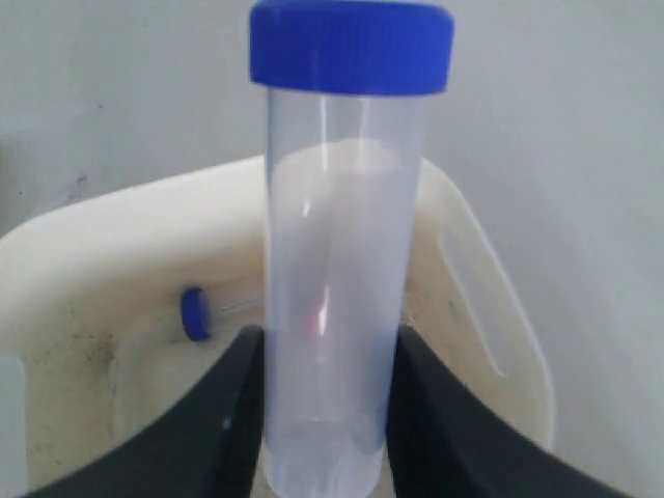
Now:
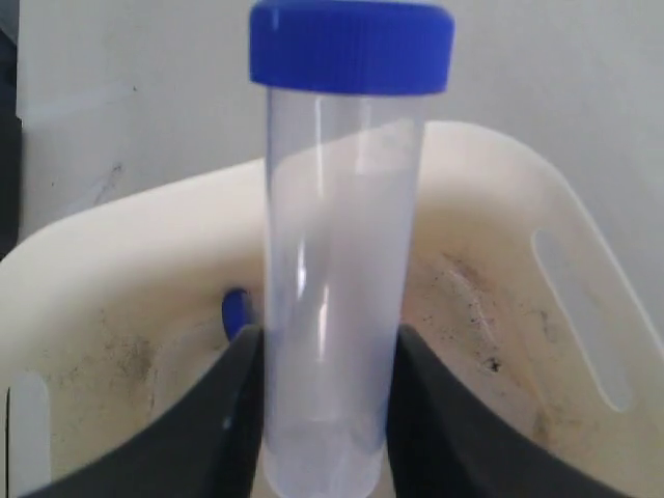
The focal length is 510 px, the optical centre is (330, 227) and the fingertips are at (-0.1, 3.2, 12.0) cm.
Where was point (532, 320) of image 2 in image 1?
[443, 309]
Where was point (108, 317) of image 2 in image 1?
[78, 309]
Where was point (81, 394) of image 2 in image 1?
[52, 377]
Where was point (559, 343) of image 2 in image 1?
[462, 326]
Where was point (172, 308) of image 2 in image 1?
[135, 304]
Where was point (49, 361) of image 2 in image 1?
[25, 344]
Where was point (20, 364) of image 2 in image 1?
[1, 344]
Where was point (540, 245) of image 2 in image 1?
[444, 243]
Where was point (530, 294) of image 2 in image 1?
[441, 287]
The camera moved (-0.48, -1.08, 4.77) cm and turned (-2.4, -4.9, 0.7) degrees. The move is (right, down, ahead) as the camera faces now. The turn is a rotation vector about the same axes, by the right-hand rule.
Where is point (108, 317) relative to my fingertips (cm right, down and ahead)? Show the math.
In image 1: (78, 309)
Lens distortion: small
With the camera's turn undone = (78, 309) rotated by (2.4, 4.9, -0.7) degrees = (132, 287)
Disparity in y = 287 - 317 = -30 px
Pixels from centre = 287 - 227 = 60 px
Depth = (focal length * move down - pixels from centre * move ahead) / disparity = (510 * (-1.08) - 60 * 4.77) / (-30) = (-550.8 - 286.2) / (-30) = -837 / (-30) = 27.9 cm
Right of the camera = (x - centre x) * depth / focal length = (108 - 330) * 27.9 / 510 = -12.1 cm
Down from the camera = (y - centre y) * depth / focal length = (317 - 227) * 27.9 / 510 = 4.9 cm
Offset = (right, down, depth) - fingertips = (-12.1, 4.9, 27.9) - (-0.1, 3.2, 12.0) = (-12.0, 1.7, 15.9) cm
Would closing now pinch that exact spot? no
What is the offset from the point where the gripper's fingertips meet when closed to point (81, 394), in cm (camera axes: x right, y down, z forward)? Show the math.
In image 1: (52, 377)
Lens distortion: small
With the camera's turn undone = (52, 377) rotated by (2.4, 4.9, -0.7) degrees = (110, 351)
Disparity in y = 351 - 394 = -43 px
Pixels from centre = 351 - 227 = 124 px
Depth = (focal length * move down - pixels from centre * move ahead) / disparity = (510 * (-1.08) - 124 * 4.77) / (-43) = (-550.8 - 591.48) / (-43) = -1142.28 / (-43) = 26.6 cm
Right of the camera: about -12.8 cm
Down from the camera: about 8.6 cm
Offset = (right, down, depth) - fingertips = (-12.8, 8.6, 26.6) - (-0.1, 3.2, 12.0) = (-12.7, 5.4, 14.6) cm
Would closing now pinch that exact spot? no
